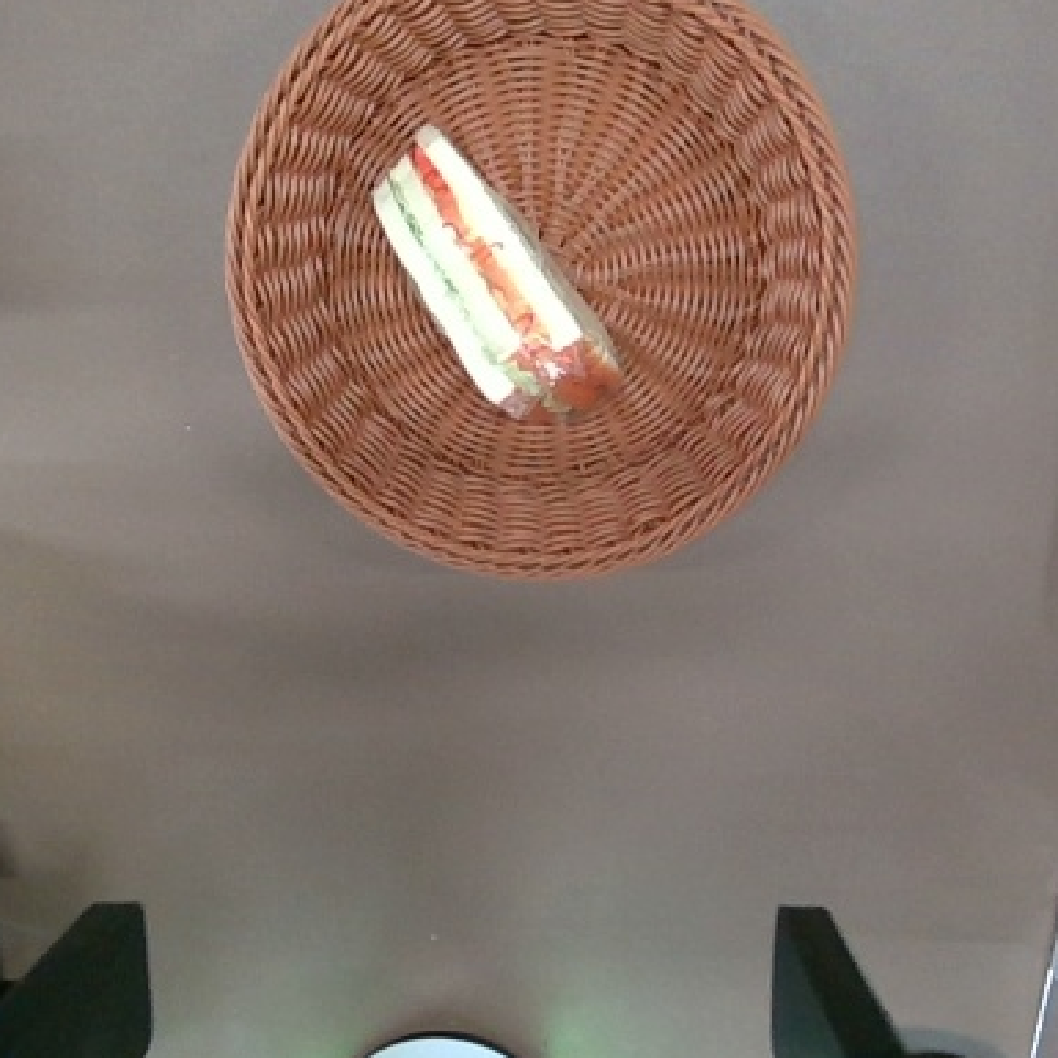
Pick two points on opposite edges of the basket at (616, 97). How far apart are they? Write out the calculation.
Actual size ≈ 28.9 cm
Edge pixels: (229, 252), (853, 252)
Size in pixels = 853 − 229 = 624 px
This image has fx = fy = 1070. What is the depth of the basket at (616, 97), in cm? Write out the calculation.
Depth = focal length × actual size ÷ size in pixels = 1070 × 28.9 ÷ 624 = 49.6 cm
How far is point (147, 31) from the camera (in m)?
0.517
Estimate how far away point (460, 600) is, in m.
0.614
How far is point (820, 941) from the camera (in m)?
0.133
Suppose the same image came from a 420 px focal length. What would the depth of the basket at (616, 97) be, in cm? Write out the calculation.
Depth = focal length × actual size ÷ size in pixels = 420 × 28.9 ÷ 624 = 19.5 cm
